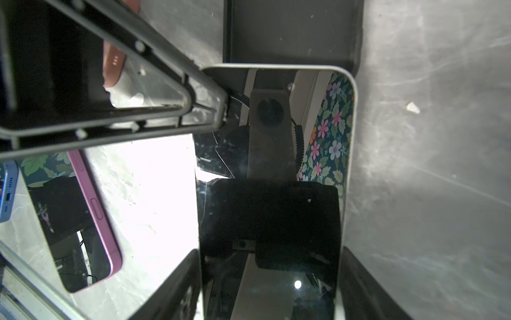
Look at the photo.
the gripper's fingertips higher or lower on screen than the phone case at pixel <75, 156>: lower
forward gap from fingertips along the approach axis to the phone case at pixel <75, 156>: 7.3 cm
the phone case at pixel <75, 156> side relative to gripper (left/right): left
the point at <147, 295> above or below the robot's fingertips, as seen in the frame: below
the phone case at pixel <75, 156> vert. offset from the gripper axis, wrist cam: up 1.9 cm
